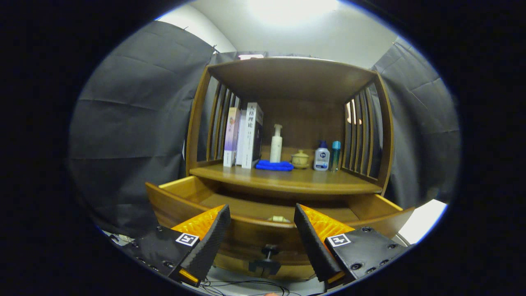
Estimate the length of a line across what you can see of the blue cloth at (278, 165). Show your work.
Actual span ≈ 13.1 cm
Opposite edges: (256, 164), (293, 166)
Span in the image = √((293 − 256)² + (166 − 164)²) = 37 px
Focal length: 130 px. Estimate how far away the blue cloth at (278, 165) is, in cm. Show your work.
Depth = focal length × actual span / span in the image = 130 × 13.1 / 37 = 46.0 cm
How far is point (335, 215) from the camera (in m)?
0.317
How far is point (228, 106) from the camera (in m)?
0.522
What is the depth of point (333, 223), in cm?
9.0
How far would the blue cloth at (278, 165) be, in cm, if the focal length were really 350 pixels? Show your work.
Depth = focal length × actual span / span in the image = 350 × 13.1 / 37 = 123.9 cm
